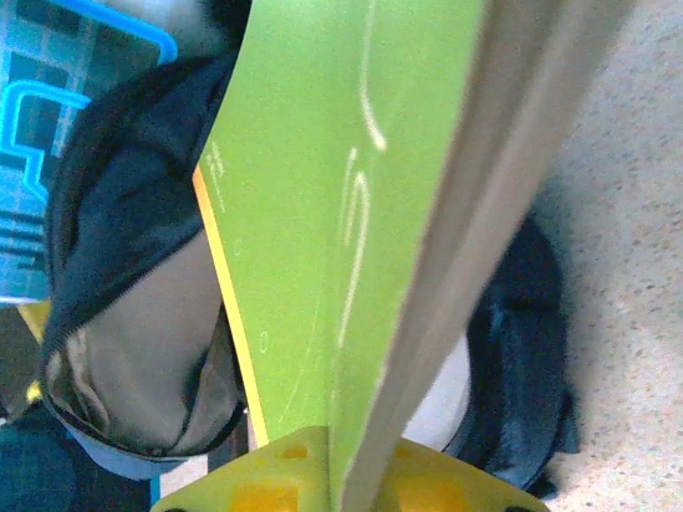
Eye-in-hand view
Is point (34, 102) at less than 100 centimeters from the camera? yes
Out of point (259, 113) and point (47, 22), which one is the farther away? point (47, 22)
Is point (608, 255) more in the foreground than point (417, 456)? no
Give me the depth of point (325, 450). 7.9 centimeters
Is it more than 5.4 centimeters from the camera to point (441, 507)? yes
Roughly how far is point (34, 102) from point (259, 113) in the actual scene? 50.0 centimeters
